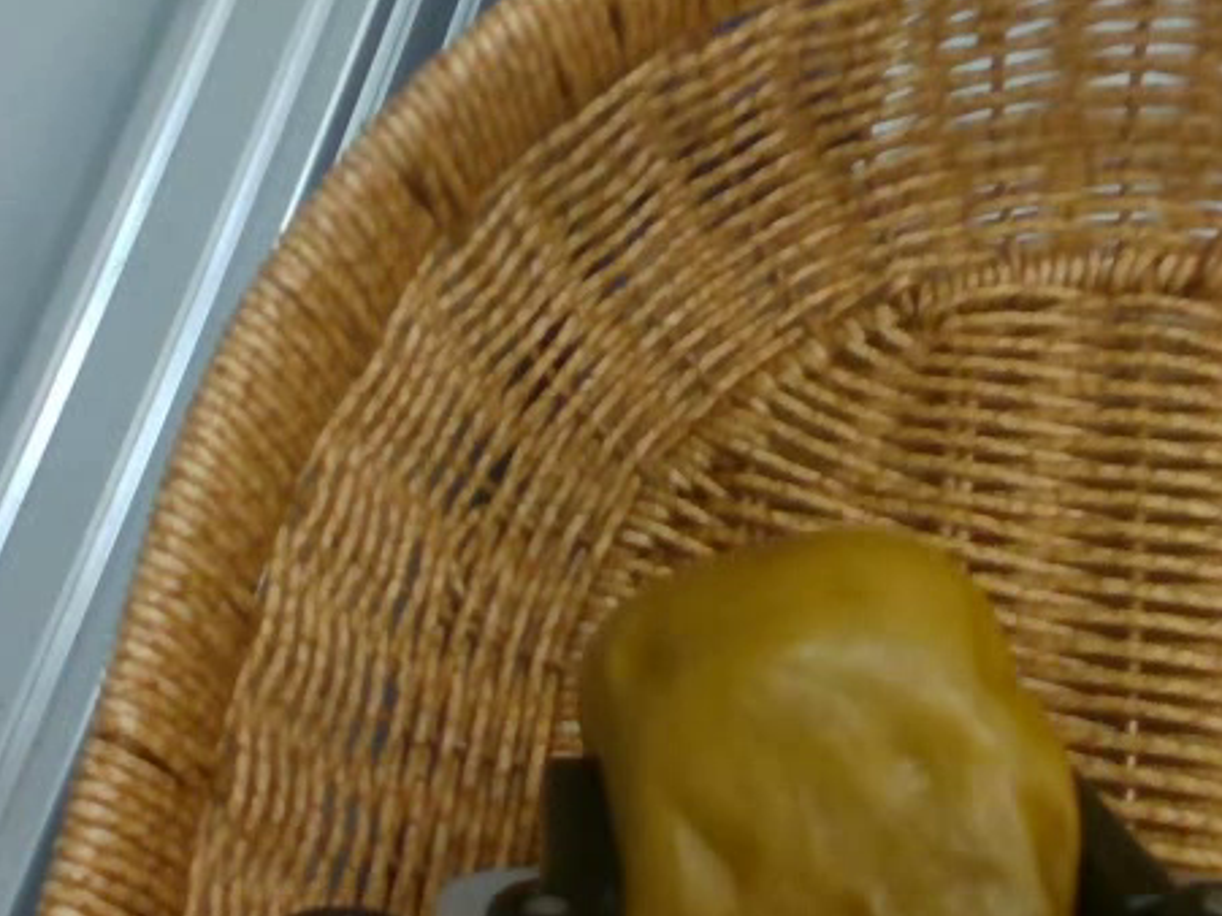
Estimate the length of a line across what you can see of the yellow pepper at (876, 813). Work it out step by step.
Physical span ~ 4.3 cm
Opposite edges: (613, 813), (1077, 813)
Span in the image = 1077 - 613 = 464 px
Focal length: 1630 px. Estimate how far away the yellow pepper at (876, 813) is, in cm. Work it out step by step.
Depth = focal length * physical span / span in the image = 1630 * 4.3 / 464 = 15.1 cm
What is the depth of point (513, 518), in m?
0.26
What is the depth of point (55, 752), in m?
0.35
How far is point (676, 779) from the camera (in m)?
0.15
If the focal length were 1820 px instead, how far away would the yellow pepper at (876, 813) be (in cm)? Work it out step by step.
Depth = focal length * physical span / span in the image = 1820 * 4.3 / 464 = 16.9 cm
